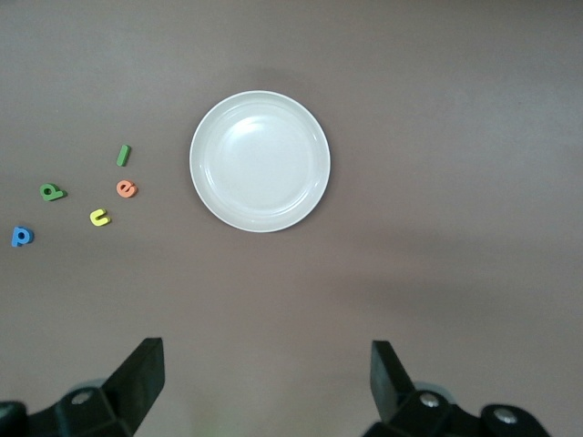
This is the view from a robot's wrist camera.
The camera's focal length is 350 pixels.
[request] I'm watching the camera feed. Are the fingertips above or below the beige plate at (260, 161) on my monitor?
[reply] below
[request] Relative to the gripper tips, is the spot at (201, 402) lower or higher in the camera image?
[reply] lower
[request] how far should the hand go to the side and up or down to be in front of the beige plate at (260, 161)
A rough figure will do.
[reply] left 35mm, up 103mm
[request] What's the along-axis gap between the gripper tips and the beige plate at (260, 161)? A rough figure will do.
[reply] 368mm
